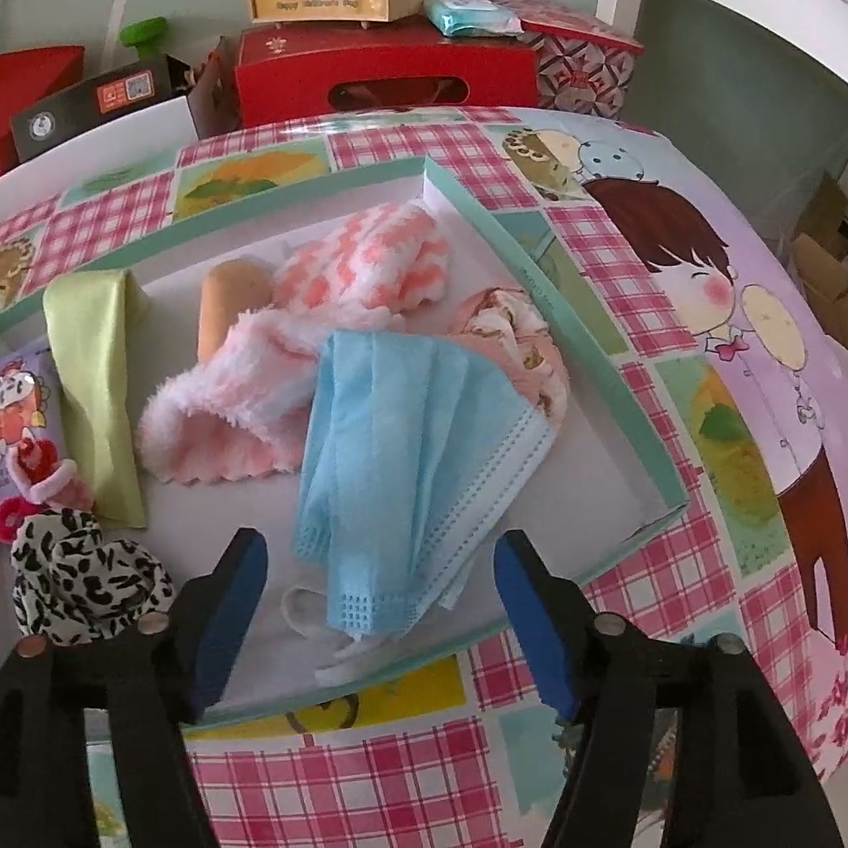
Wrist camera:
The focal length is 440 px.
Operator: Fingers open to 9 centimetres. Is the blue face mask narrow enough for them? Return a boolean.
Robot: true
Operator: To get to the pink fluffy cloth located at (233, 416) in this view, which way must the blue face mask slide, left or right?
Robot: left
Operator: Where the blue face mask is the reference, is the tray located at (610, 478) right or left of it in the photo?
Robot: right
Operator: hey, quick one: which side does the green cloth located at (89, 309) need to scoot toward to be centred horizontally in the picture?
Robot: right
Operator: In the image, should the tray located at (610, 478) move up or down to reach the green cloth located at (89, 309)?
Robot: up
